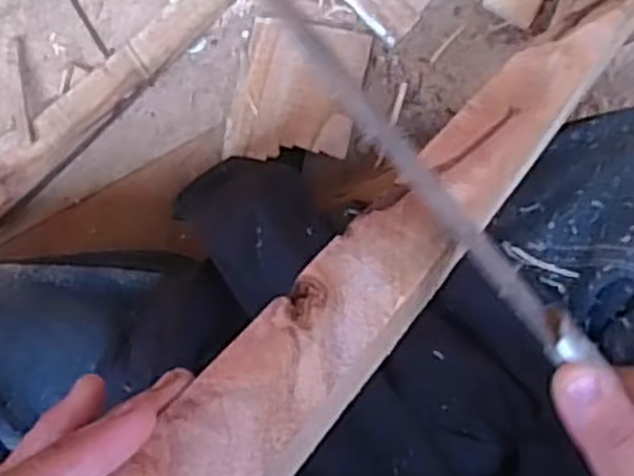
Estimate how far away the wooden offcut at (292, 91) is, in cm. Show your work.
Opposite edges: (223, 156), (369, 36)
Real span ≈ 12.7 cm
Span in pixels = √((369 - 223)² + (156 - 36)²) = 189 px
Focal length ≈ 800 px
Depth = focal length × real span / span in pixels = 800 × 12.7 / 189 = 53.8 cm
